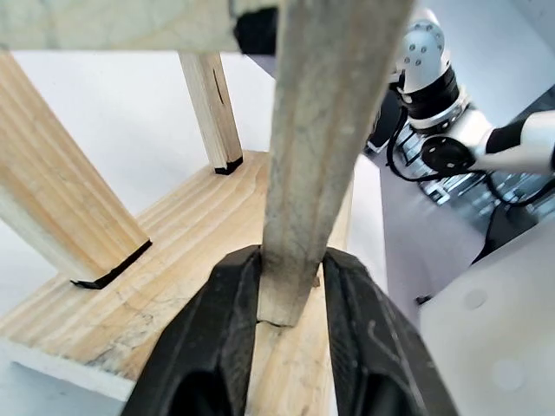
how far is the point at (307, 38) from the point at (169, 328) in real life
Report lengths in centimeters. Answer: Approx. 6.5 centimeters
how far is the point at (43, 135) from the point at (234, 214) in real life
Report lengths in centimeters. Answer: Approx. 9.7 centimeters
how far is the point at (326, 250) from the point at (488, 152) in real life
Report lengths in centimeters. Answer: Approx. 33.4 centimeters
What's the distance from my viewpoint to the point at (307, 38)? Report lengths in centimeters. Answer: Approx. 4.8 centimeters
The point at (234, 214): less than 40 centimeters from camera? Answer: Yes
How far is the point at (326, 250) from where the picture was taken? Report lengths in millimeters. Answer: Approx. 87 millimeters
